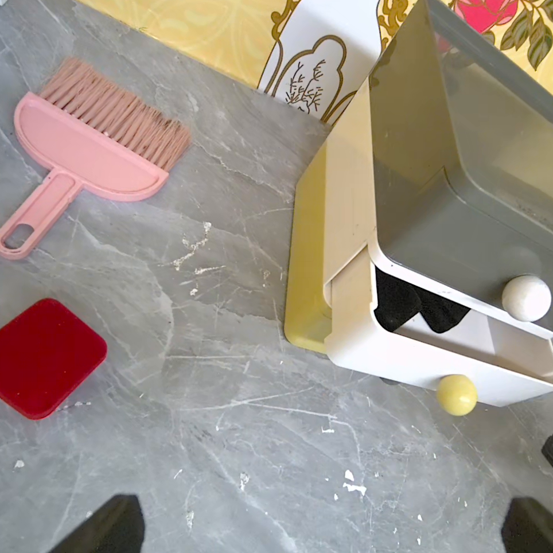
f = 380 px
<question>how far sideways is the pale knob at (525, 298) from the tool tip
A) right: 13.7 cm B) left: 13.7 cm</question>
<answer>A</answer>
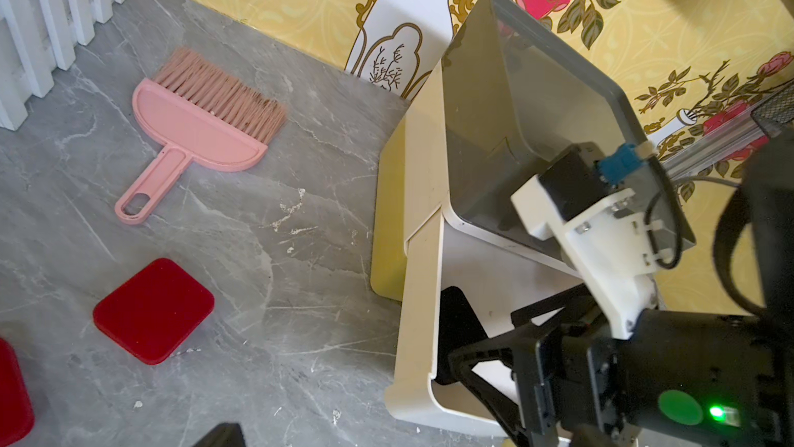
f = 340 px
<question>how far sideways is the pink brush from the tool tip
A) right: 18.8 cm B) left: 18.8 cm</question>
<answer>B</answer>
